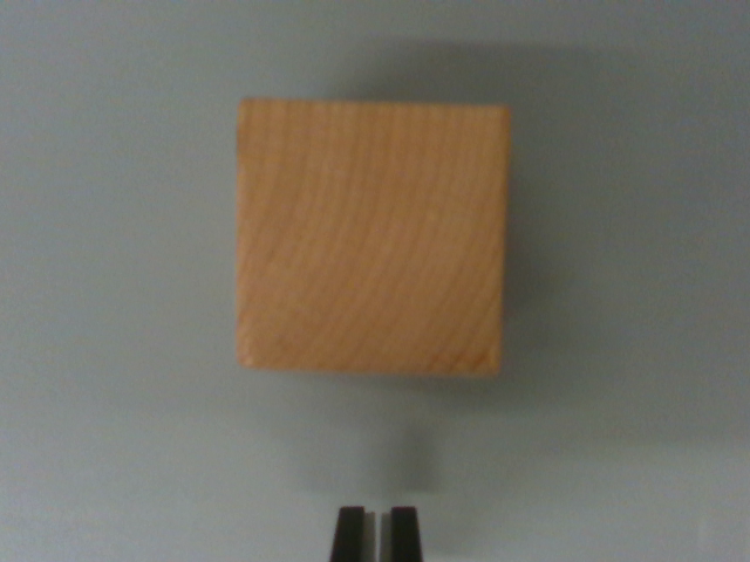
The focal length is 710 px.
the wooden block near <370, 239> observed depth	0.116 m
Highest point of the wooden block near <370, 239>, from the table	0.045 m
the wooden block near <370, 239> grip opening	0.043 m
